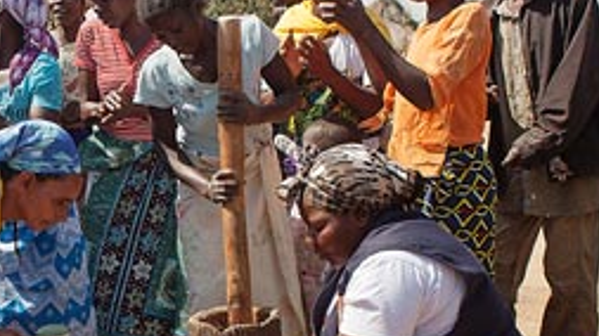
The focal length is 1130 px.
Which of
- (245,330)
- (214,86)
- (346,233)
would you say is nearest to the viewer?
(346,233)

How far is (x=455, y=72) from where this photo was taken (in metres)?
4.49

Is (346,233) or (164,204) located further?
(164,204)

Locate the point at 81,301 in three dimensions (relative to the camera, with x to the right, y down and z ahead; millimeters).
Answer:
(-926, 570, 4760)

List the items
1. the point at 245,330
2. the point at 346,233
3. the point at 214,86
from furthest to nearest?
the point at 214,86, the point at 245,330, the point at 346,233

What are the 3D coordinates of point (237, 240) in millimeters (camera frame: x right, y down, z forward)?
(-229, 268, 4224)

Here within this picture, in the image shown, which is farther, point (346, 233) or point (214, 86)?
point (214, 86)

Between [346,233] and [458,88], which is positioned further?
[458,88]

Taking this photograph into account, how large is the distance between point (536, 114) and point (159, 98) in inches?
65.8

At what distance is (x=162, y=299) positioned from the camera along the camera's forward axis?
5183 mm

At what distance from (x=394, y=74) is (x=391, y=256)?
1366 mm

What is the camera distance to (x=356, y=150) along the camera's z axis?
3.38m

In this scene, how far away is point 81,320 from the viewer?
187 inches

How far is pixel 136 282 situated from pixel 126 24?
1.20m

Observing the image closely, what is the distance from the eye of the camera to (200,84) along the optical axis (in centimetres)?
483

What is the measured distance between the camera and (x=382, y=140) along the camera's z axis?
569cm

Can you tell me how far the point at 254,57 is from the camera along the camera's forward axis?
15.6ft

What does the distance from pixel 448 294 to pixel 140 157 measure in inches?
91.0

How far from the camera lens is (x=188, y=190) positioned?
4.96m

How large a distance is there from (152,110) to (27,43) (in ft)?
2.41

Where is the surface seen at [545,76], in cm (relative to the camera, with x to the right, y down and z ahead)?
(107, -40, 523)

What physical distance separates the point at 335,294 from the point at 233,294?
816 millimetres

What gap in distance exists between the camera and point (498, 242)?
538cm
